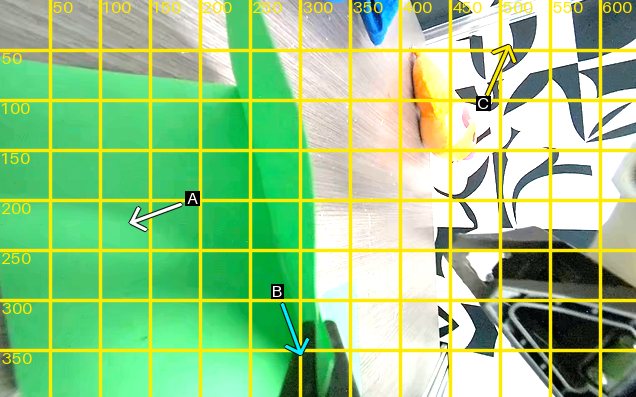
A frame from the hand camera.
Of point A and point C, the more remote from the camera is point C.
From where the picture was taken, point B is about 3.1 inches away.
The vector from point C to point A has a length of 32.7 inches.
